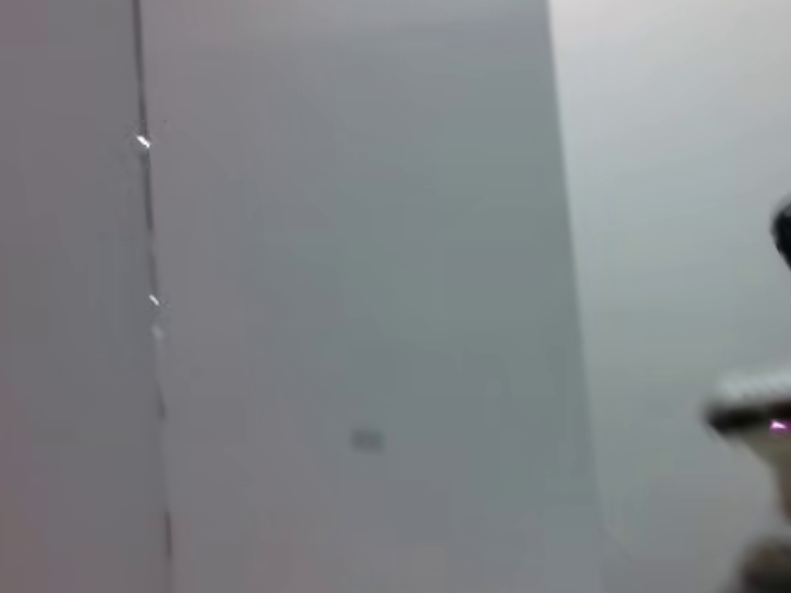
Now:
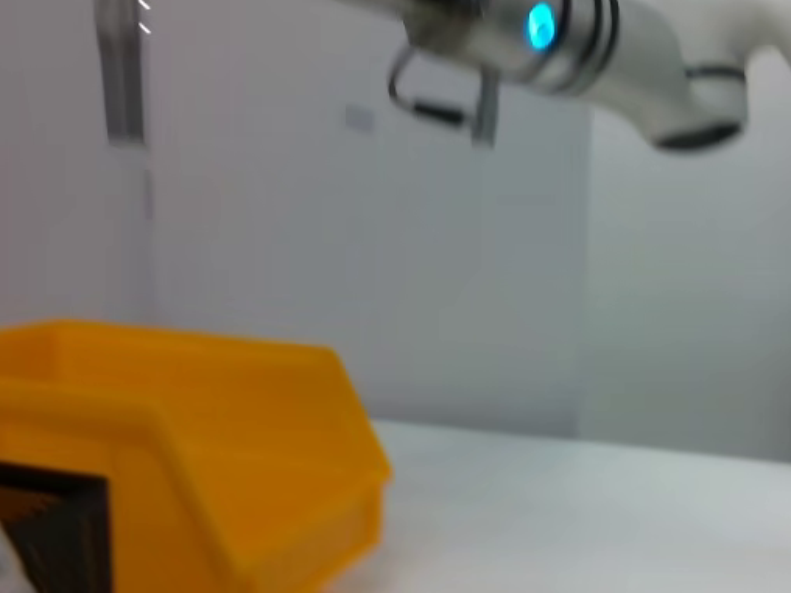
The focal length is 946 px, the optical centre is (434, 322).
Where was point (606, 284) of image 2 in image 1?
[614, 513]
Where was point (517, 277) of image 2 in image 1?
[541, 577]
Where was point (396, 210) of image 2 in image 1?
[413, 524]
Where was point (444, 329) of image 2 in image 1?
out of view
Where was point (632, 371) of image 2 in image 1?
out of view
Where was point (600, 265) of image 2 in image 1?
[604, 495]
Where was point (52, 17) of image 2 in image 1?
[74, 400]
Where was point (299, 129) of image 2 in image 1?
[311, 457]
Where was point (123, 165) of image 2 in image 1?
[143, 517]
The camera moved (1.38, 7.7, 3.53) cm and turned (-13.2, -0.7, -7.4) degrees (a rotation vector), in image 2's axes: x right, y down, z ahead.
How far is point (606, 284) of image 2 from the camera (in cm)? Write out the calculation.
In image 1: (614, 513)
Lens distortion: small
Without the rotation = (614, 513) rotated by (13.2, 0.7, 7.4) degrees = (610, 315)
Shift in y = 315 − 284 = 31 px
Pixels from centre = 315 − 322 = -7 px
Depth = (focal length × move down − pixels from centre × move ahead) / shift = (946 × 7.7 − (-7) × 3.53) / 31 = (7284.2 − (-24.71)) / 31 = 7308.91 / 31 = 235.8 cm
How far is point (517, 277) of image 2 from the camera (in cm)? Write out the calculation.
In image 1: (541, 577)
Lens distortion: small
Without the rotation = (541, 577) rotated by (13.2, 0.7, 7.4) degrees = (530, 366)
Shift in y = 366 − 277 = 89 px
Pixels from centre = 366 − 322 = 44 px
Depth = (focal length × move down − pixels from centre × move ahead) / shift = (946 × 7.7 − 44 × 3.53) / 89 = (7284.2 − 155.32) / 89 = 7128.88 / 89 = 80.1 cm
